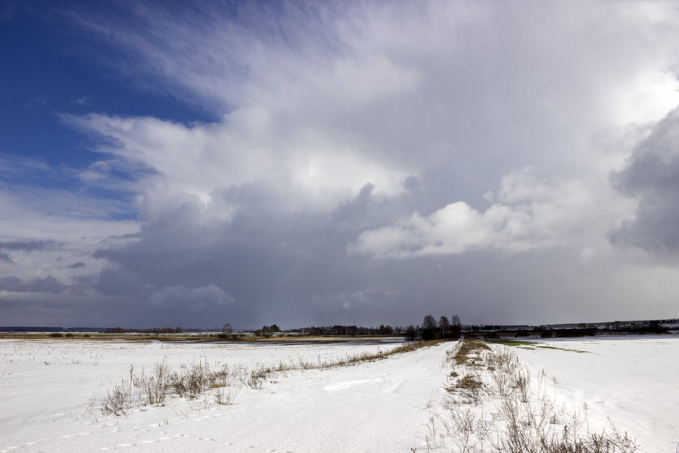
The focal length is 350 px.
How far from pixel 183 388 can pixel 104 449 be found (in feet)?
22.0

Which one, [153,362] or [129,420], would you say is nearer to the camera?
[129,420]

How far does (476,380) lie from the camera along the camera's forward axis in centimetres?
1450

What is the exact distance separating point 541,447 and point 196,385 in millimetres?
11899

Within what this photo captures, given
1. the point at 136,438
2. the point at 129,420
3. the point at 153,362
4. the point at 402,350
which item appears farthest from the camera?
the point at 402,350

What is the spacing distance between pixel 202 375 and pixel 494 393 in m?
12.7

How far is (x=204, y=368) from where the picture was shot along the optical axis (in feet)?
76.5

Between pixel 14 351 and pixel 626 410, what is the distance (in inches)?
2313

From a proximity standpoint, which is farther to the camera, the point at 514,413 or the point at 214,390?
the point at 214,390

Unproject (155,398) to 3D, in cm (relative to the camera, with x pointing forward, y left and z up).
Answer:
(1155, 611, -570)

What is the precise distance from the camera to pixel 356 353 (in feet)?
143

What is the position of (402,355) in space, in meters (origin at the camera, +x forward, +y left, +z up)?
(37.94, -6.87, -14.08)

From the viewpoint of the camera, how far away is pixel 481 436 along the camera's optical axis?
6777 mm

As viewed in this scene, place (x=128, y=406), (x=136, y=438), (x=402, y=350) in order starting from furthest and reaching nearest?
(x=402, y=350), (x=128, y=406), (x=136, y=438)

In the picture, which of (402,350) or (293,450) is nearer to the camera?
(293,450)

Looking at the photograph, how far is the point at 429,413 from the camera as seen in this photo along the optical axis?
904cm

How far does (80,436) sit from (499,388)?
11.7 m

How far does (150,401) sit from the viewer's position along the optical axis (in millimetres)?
10914

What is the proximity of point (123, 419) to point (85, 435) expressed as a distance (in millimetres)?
1487

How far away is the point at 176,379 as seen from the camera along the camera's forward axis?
15164 millimetres

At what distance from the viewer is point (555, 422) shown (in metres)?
7.84

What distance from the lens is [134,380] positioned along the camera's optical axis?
1725 cm

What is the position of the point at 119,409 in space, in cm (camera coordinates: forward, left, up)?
(984, 621, -517)
